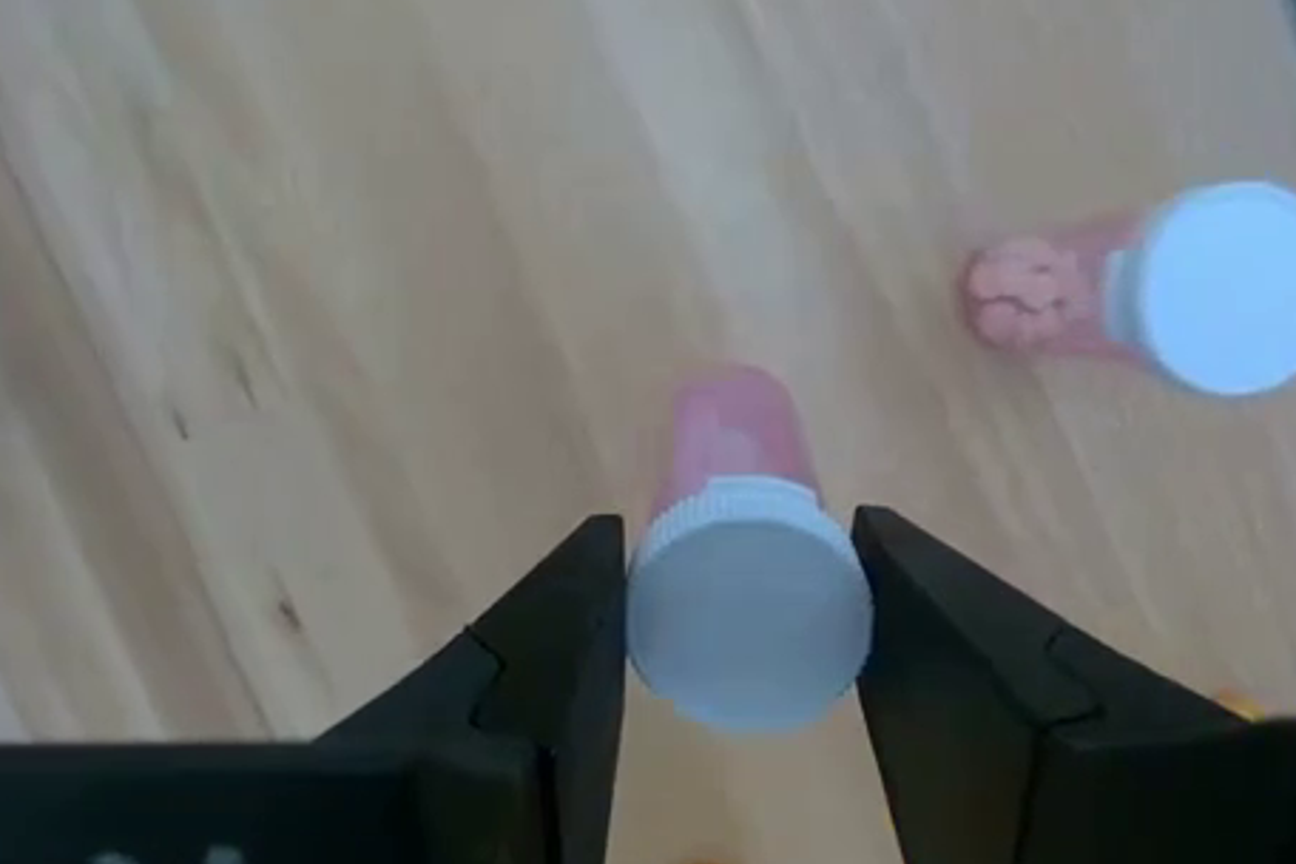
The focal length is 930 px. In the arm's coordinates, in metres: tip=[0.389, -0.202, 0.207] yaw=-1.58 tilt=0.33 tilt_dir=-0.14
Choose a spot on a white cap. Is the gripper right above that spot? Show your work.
White cap: at (751, 603)
Going straight down, the gripper lands at: (729, 554)
Error right in the picture ≈ -0.001 m
Error up in the picture ≈ -0.001 m
Picture right, in the arm's axes = (cos(yaw), sin(yaw)) = (cos(-1.58), sin(-1.58)) = (-0.009, -1.000)
Picture up, in the arm's axes = (-sin(yaw), cos(yaw)) = (1.000, -0.009)
Move = error right · picture right + error up · picture up = -0.001 · (-0.009, -1.000) + (-0.001) · (1.000, -0.009) = (-0.001, 0.001) m
Target = tip + move = (0.389, -0.202) + (-0.001, 0.001) = (0.388, -0.201) m
Length of the move = √((-0.001)² + 0.001²) = 0.001 m
Lined up (within 0.02 m)? 0.001 < 0.02, so yes
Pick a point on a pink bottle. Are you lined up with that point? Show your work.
Pink bottle: at (1192, 288)
Going straight down, the gripper lands at: (729, 554)
Error right in the picture ≈ 0.057 m
Error up in the picture ≈ 0.033 m
Picture right, in the arm's axes = (cos(yaw), sin(yaw)) = (cos(-1.58), sin(-1.58)) = (-0.009, -1.000)
Picture up, in the arm's axes = (-sin(yaw), cos(yaw)) = (1.000, -0.009)
Move = error right · picture right + error up · picture up = 0.057 · (-0.009, -1.000) + 0.033 · (1.000, -0.009) = (0.032, -0.057) m
Target = tip + move = (0.389, -0.202) + (0.032, -0.057) = (0.421, -0.259) m
Length of the move = √(0.032² + (-0.057)²) = 0.065 m
Lined up (within 0.02 m)? 0.065 ≥ 0.02, so no
